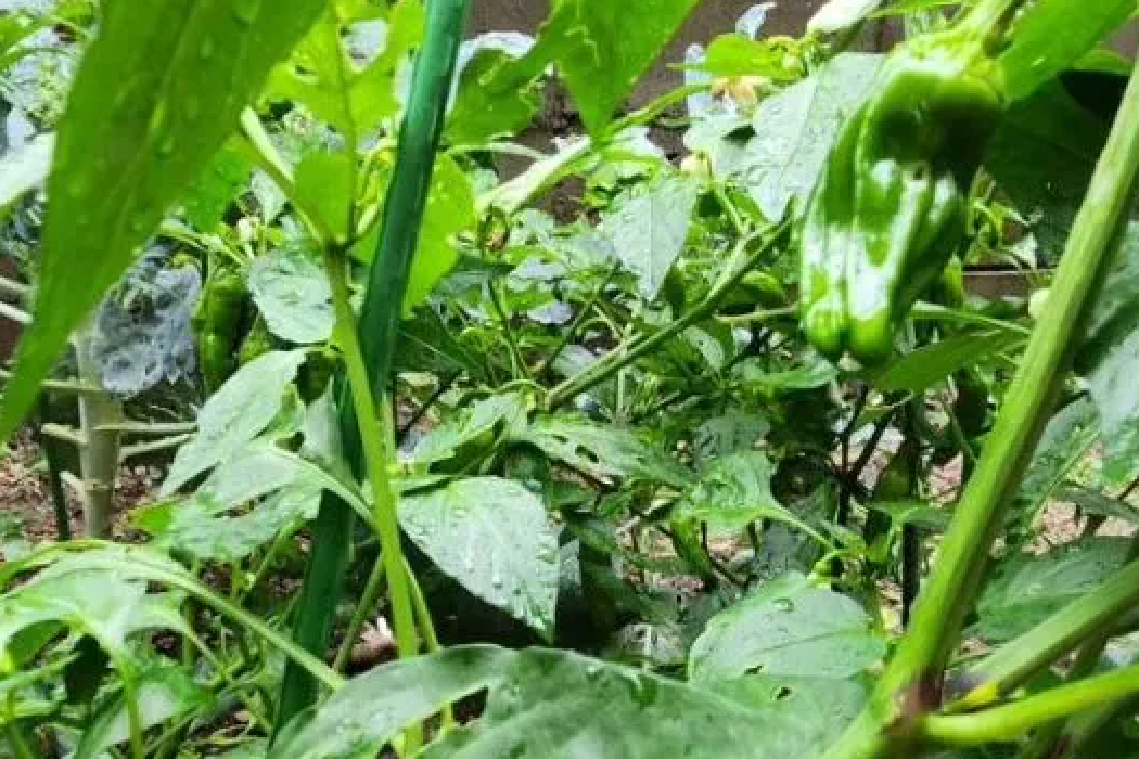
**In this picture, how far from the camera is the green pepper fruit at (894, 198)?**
294mm

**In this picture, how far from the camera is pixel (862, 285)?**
299mm

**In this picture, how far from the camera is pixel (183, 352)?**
652mm

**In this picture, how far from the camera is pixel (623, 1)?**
337mm

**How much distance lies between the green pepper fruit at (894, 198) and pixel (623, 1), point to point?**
81mm

